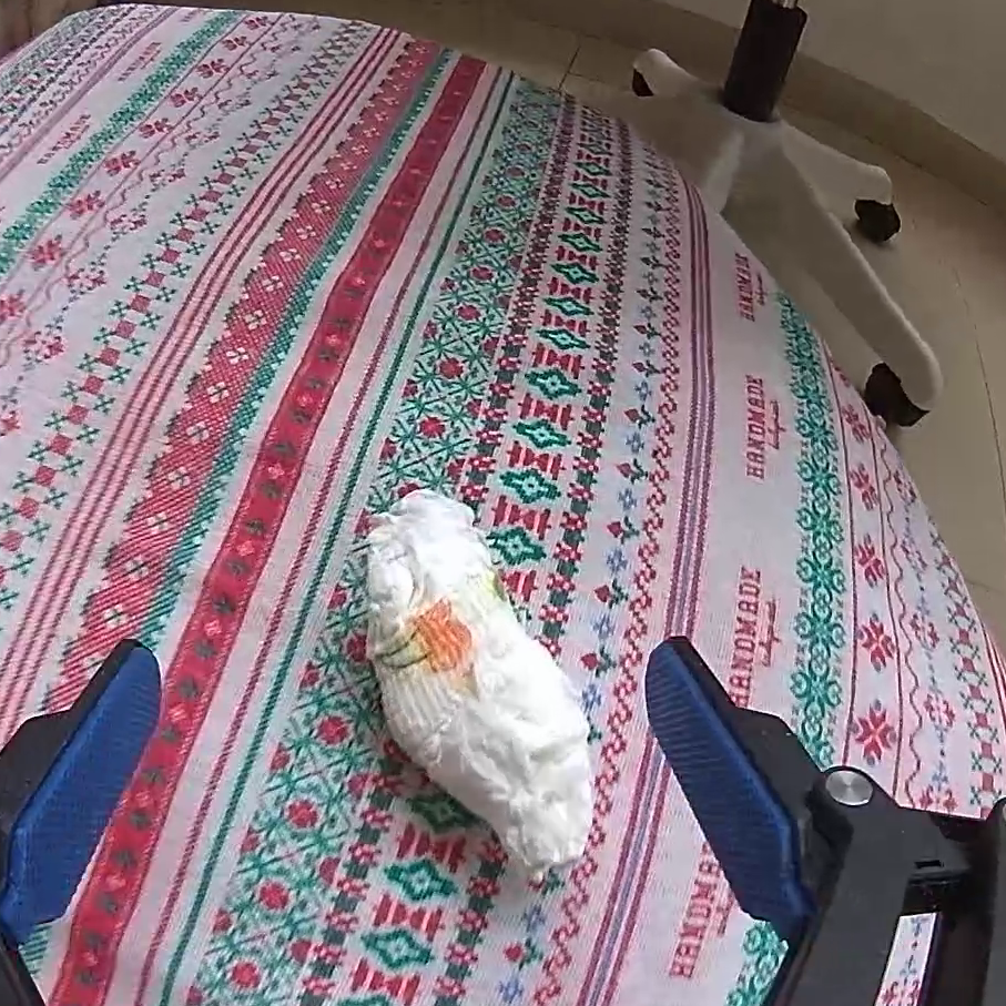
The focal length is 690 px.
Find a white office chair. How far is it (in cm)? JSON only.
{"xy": [763, 115], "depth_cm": 48.5}
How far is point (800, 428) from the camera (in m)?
0.201
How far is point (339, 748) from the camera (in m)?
0.155
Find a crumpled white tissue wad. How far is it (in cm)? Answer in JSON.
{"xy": [480, 688], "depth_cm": 13.6}
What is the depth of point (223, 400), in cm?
19.9
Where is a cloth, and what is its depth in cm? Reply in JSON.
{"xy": [186, 366], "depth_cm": 20.6}
